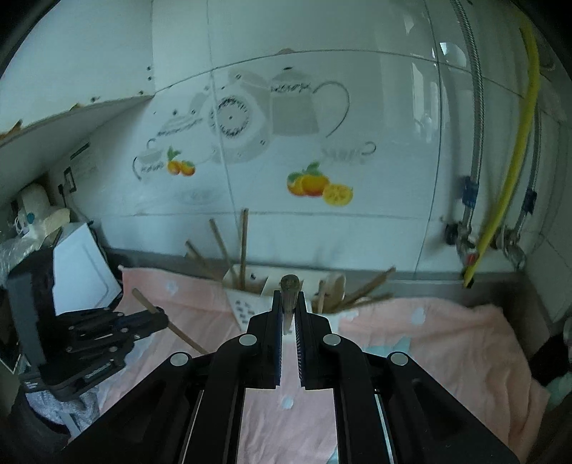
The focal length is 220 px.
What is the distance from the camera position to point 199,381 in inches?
2.55

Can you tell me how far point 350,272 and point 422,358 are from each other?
0.745ft

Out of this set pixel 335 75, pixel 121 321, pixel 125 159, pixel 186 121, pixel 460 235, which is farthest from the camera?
pixel 125 159

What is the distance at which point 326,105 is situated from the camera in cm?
24.9

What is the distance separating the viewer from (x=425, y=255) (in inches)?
13.16

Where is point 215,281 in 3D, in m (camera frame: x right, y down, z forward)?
(-0.147, 0.081, 0.440)

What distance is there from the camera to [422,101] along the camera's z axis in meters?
0.21

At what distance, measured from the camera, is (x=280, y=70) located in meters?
0.23

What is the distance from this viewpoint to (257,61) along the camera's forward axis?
0.751 feet

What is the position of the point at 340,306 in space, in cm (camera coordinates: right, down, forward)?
(8.2, 9.5, 31.2)

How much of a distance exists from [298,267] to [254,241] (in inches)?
3.79

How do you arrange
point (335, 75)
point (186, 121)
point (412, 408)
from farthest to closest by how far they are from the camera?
point (186, 121) → point (335, 75) → point (412, 408)

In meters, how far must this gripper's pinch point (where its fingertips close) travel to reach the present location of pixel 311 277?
0.23

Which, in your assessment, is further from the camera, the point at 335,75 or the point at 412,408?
the point at 335,75

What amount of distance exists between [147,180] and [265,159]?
26.5 cm

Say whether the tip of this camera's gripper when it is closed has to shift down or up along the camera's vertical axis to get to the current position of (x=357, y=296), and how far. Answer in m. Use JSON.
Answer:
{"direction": "down", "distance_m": 0.034}

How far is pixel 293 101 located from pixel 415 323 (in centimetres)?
45.0

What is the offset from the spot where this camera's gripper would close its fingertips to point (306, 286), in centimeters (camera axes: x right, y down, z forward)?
(3.5, 3.7, 23.7)

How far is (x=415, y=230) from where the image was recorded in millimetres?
316

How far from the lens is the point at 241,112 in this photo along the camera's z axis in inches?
10.94

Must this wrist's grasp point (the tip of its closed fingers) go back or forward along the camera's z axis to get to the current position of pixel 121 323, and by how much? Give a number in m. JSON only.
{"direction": "forward", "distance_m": 0.026}

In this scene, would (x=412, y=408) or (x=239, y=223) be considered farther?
(x=239, y=223)

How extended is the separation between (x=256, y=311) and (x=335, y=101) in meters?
0.34

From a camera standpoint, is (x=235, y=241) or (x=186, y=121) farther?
(x=235, y=241)

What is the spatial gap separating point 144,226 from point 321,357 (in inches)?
20.87

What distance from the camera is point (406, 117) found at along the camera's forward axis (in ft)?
0.75

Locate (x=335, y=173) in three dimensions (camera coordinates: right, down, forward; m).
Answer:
(0.072, -0.100, 0.301)
